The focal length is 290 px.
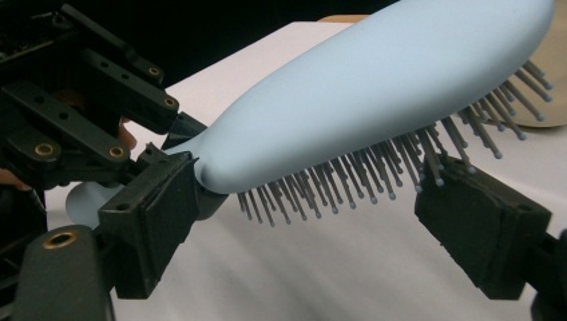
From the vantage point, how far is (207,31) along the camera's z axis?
3.650 feet

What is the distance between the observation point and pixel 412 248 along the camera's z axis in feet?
0.512

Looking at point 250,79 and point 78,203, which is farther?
point 250,79

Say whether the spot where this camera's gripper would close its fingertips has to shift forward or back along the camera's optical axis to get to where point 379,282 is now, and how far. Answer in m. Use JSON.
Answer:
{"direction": "forward", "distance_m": 0.034}

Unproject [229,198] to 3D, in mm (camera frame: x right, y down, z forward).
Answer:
(-42, 30, 226)

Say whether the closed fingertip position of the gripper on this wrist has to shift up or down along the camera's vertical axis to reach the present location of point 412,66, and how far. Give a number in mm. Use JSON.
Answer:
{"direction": "up", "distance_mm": 29}

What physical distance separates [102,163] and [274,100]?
0.072 meters

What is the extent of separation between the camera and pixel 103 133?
0.113 meters

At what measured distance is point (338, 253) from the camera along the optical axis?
6.49 inches

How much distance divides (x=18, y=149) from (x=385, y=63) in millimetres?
117

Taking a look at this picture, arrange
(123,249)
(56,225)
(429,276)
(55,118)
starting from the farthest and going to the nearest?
(56,225)
(429,276)
(55,118)
(123,249)

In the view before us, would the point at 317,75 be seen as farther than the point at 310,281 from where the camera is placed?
No

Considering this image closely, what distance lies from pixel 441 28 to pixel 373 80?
0.019m

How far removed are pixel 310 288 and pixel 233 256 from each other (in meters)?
0.055

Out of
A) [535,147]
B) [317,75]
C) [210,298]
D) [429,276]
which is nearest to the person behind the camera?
[317,75]

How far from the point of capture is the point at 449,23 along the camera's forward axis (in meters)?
0.068

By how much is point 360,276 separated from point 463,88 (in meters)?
0.115

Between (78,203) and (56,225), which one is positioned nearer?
(78,203)

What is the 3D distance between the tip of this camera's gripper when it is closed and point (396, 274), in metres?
0.079

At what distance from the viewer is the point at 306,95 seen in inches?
3.29

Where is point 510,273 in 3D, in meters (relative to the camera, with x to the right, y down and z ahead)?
(0.053, 0.026, 0.067)

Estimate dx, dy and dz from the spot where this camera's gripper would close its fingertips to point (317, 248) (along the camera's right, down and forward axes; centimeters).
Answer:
(1.2, 4.5, 5.9)

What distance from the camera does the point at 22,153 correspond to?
0.312 feet

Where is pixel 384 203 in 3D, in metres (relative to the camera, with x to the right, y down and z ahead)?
(0.064, 0.028, 0.183)

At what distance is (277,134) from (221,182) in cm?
2.7

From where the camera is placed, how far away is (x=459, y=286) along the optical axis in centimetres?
13.5

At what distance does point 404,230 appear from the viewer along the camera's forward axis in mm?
165
